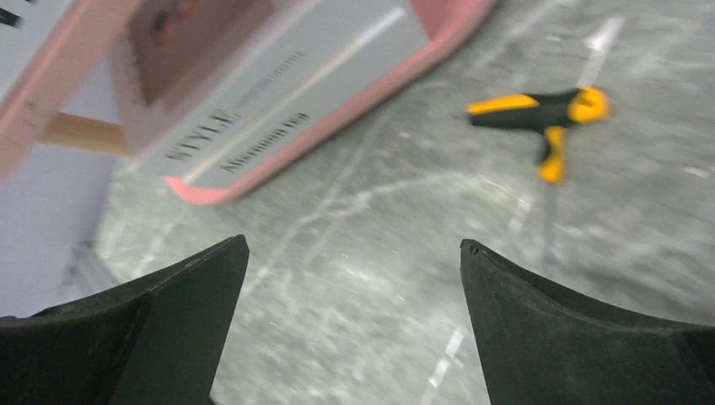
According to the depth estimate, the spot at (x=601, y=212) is 21.2 cm from the camera.
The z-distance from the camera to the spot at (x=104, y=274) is 50.7 cm.
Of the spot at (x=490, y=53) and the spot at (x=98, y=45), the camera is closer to the spot at (x=98, y=45).
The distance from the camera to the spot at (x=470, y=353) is 24.6 cm.
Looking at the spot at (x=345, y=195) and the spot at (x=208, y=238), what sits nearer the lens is the spot at (x=345, y=195).
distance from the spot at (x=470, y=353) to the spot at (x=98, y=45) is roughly 26.9 cm
